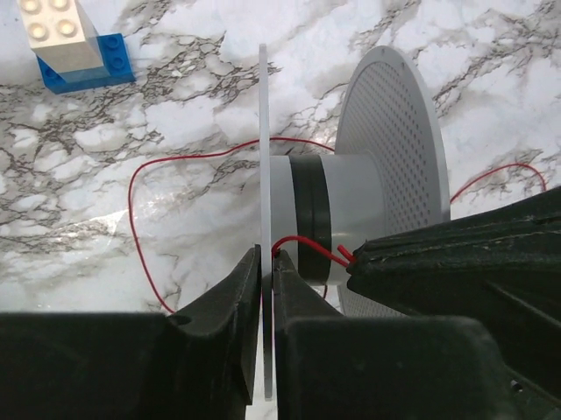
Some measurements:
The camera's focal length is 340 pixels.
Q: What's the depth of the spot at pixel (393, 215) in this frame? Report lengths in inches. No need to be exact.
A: 6in
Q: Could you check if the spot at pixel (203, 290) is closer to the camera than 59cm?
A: yes
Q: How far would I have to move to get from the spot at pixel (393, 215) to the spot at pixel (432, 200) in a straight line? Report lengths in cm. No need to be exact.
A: 3cm
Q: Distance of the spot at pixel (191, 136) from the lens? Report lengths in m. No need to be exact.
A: 0.30m
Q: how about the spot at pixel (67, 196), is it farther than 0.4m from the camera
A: no
